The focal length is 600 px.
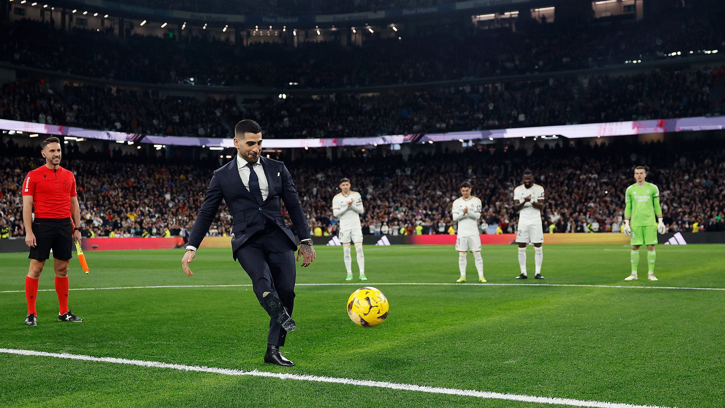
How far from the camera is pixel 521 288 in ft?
39.9

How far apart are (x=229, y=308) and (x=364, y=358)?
14.3 ft

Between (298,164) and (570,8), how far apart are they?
26.9 metres

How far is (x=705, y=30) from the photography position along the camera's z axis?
44.3 m

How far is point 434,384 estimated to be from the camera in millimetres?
4855

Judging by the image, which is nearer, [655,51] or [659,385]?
[659,385]

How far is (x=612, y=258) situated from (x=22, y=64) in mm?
42185

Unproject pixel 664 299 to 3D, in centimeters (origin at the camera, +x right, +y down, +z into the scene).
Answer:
(499, 158, 996)

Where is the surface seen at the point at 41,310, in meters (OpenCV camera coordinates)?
(-5.09, 1.69, 9.55)

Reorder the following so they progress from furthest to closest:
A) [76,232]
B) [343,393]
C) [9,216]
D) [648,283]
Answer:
[9,216], [648,283], [76,232], [343,393]

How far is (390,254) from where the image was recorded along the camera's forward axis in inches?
1040

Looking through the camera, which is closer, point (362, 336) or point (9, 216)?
point (362, 336)

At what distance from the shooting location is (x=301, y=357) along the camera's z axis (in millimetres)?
5930

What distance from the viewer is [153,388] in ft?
15.7

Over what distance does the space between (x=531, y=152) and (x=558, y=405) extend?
148ft

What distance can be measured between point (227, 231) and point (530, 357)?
3957 centimetres

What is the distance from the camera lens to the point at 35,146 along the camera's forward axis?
44.9 m

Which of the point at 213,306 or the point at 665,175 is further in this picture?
the point at 665,175

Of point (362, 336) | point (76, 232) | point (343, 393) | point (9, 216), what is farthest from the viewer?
point (9, 216)

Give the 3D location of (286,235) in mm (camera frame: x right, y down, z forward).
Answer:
(-704, 288, 5578)

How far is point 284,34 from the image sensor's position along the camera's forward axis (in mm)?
58344

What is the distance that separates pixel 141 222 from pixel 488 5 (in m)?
33.2

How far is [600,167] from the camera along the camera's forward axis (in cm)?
4369
